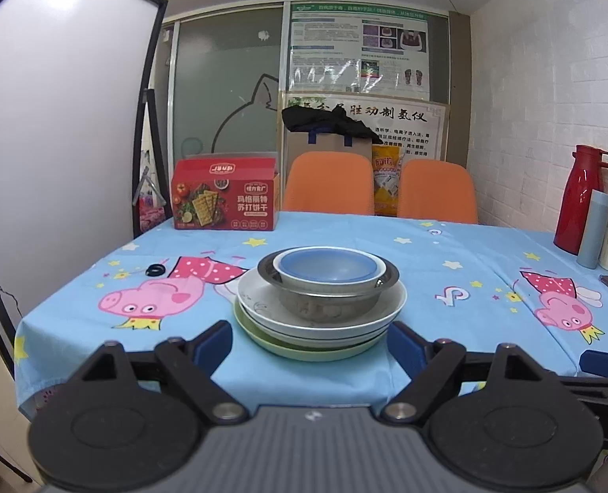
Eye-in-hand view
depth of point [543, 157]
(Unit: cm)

77.1

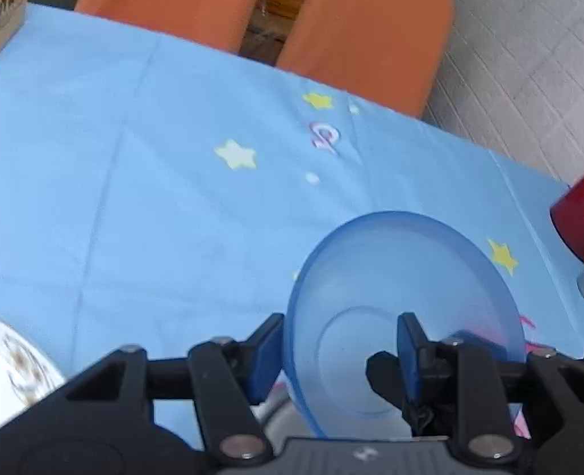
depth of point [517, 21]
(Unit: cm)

85.7

